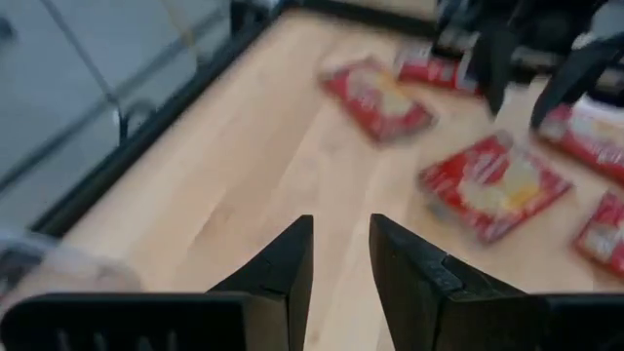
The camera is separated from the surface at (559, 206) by 354 mm.
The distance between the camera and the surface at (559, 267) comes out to 306 mm.
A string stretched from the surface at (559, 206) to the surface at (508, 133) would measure 119 mm.
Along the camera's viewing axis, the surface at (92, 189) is 316 mm out.
